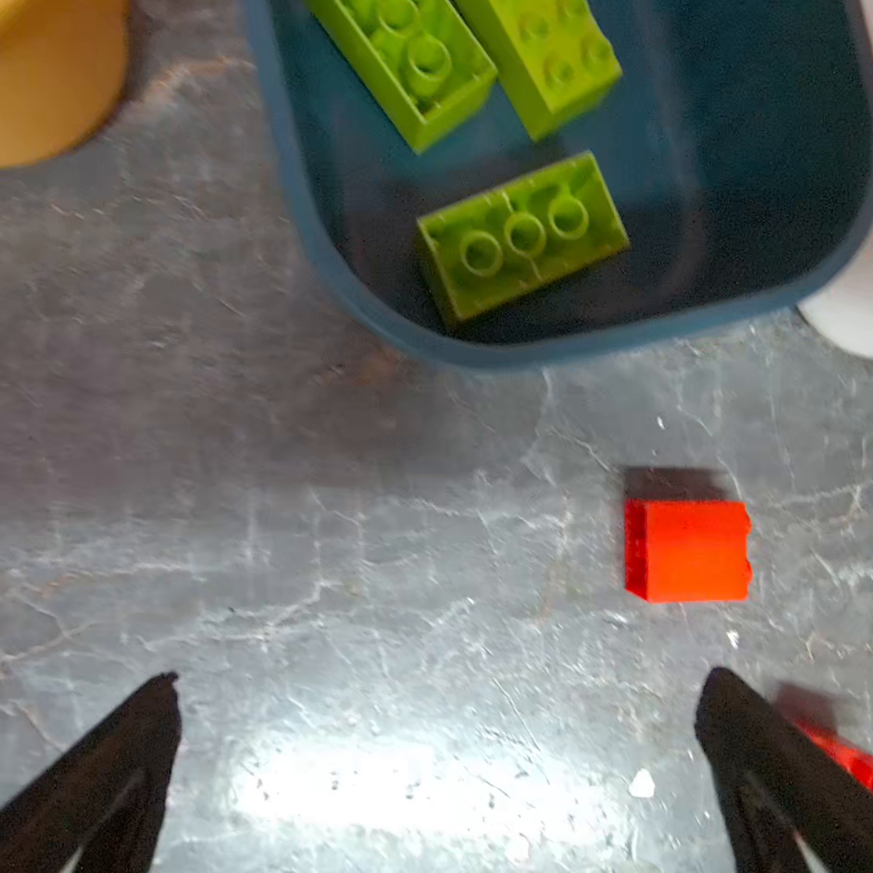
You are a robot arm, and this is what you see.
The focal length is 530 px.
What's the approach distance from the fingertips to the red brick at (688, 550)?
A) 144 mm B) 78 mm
B
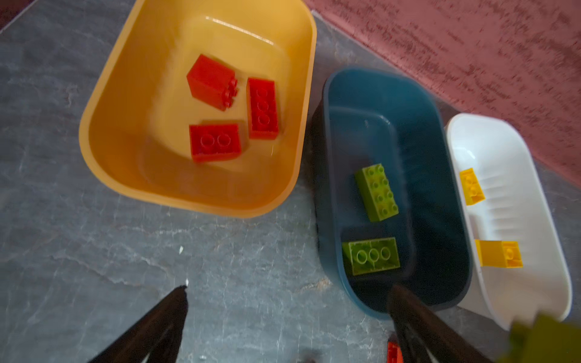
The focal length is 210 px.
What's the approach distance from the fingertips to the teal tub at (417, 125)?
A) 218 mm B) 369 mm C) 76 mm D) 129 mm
A
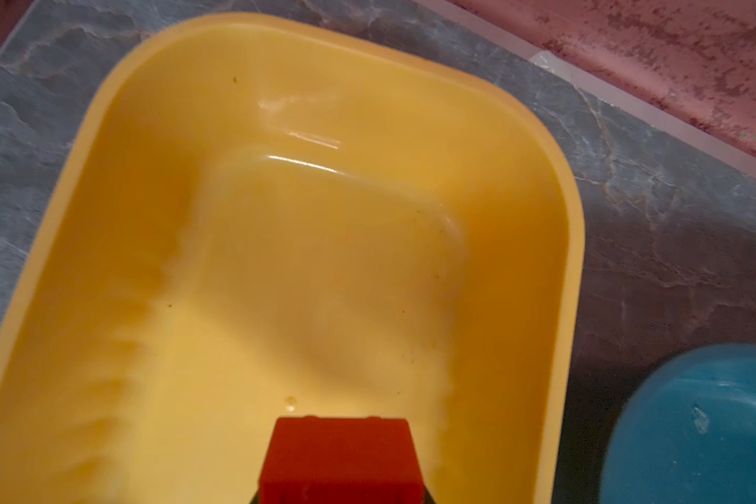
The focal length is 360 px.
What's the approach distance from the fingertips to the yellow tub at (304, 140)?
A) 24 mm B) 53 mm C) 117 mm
C
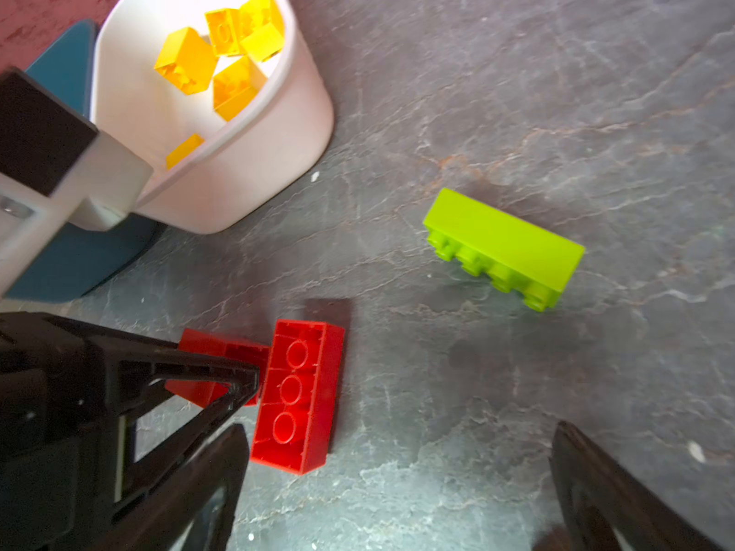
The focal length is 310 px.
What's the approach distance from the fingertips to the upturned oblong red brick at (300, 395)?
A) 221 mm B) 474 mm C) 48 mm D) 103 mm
C
